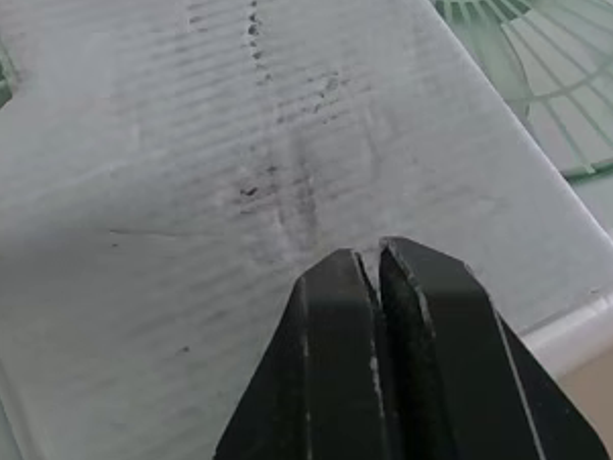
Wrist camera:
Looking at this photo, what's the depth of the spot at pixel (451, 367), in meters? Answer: 0.070 m
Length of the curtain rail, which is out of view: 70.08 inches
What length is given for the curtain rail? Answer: The curtain rail's length is given as 70.08 inches.
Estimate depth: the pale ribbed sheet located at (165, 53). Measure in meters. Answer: 0.121 m
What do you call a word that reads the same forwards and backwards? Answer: A word that reads the same in both directions is called a palindrome.
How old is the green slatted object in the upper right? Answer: Can't tell from the photo.
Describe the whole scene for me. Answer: A pale grey-white surface with faint ribbed lines and dark scuff marks fills most of the view. A pair of black gripper jaws reaches in from the bottom edge. Pale green slatted or basket-like pieces show at the upper right and at the left edge.
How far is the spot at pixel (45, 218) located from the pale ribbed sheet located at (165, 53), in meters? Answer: 0.032 m
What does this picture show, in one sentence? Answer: It shows black gripper jaws over a scuffed, pale surface with faint ridges, with something green and slatted in the upper right corner.
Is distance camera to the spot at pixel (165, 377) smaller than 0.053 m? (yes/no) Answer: no
